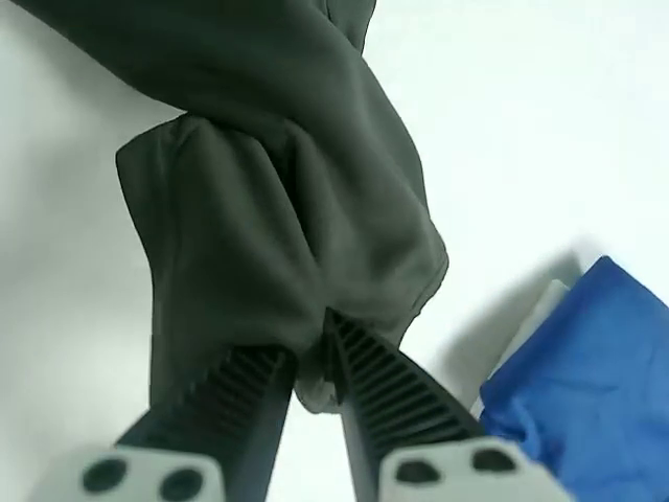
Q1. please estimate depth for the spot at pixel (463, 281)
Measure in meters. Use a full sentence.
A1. The estimated depth of the spot at pixel (463, 281) from the camera is 0.269m.

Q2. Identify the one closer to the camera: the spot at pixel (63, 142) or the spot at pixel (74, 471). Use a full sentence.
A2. Of the spot at pixel (63, 142) and the spot at pixel (74, 471), the lower depth value goes to the spot at pixel (74, 471).

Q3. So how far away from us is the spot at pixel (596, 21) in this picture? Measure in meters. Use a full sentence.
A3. From the lens, the spot at pixel (596, 21) is about 0.277m away.

